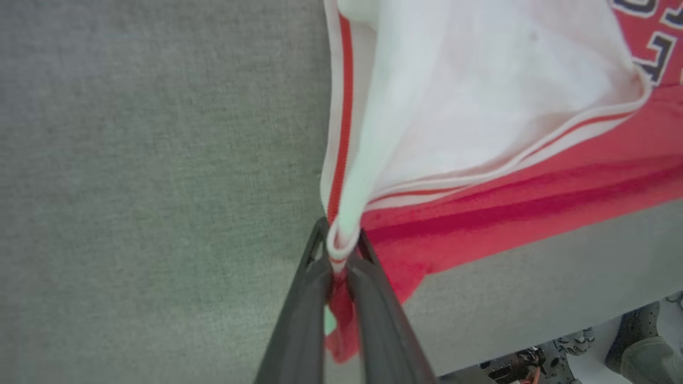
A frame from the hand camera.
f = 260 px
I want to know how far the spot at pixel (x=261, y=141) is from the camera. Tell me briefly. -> Looks like 0.122 meters.
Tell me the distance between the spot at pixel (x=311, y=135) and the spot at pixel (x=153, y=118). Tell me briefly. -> Just about 0.071 meters.
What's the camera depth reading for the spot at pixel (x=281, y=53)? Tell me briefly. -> 0.116 meters from the camera.
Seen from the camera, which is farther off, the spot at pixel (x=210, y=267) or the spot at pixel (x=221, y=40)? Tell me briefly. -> The spot at pixel (x=210, y=267) lies farther out.
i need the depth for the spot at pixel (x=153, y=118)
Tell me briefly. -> Maybe 0.116 meters.
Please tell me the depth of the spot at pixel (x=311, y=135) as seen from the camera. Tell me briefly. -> About 0.124 meters.
